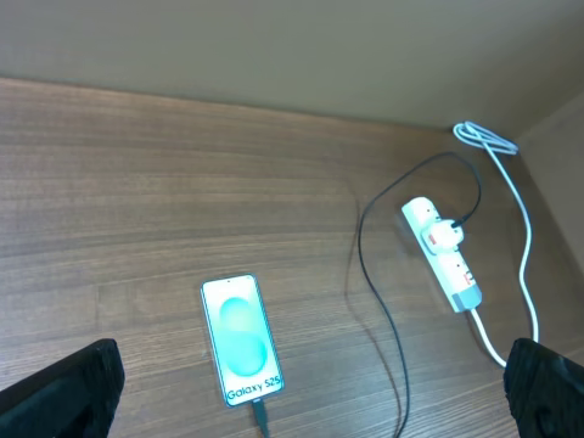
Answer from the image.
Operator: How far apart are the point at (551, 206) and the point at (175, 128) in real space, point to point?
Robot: 85.5 cm
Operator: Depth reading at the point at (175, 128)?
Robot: 58.6 cm
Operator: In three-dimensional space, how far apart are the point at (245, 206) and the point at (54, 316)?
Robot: 26.3 cm
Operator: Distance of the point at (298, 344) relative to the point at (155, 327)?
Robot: 17.5 cm
